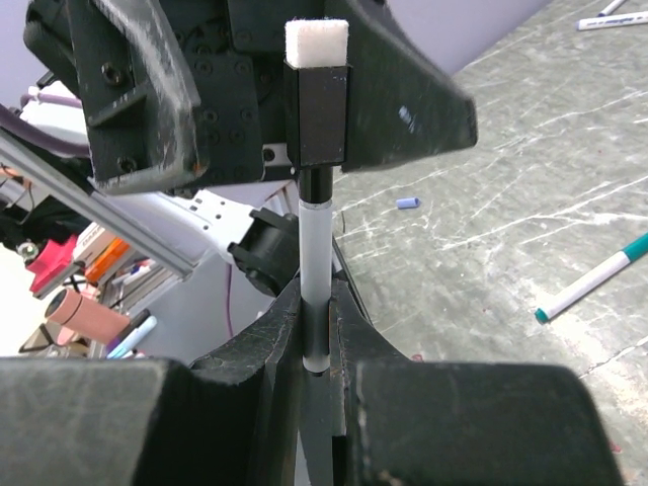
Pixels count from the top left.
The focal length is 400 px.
From this vantage point, how far off is the point at (166,320)?
Answer: 73.0 centimeters
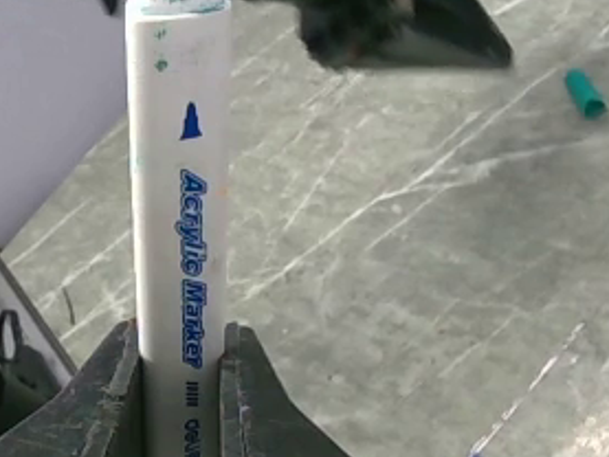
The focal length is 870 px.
From this vantage point, how far off is the point at (574,161)?
Answer: 47.5 centimeters
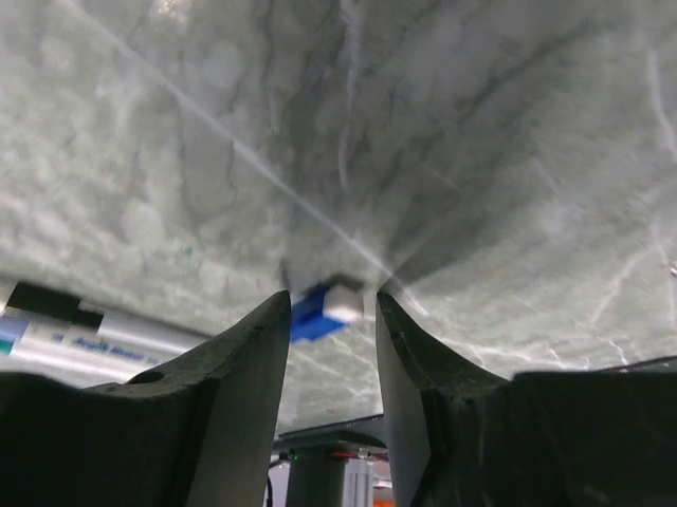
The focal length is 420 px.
From this vantage point, how far off is the short blue cap at (309,315)?
Answer: 14.5 centimeters
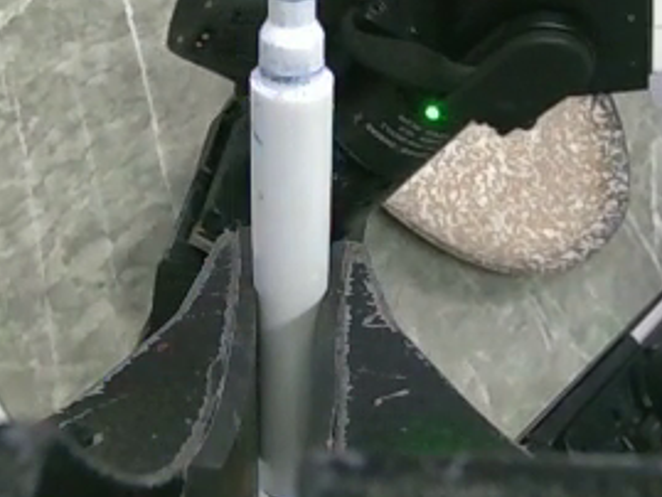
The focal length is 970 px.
From this vantage point, how far off is the point at (166,116)?
Answer: 53.7 centimeters
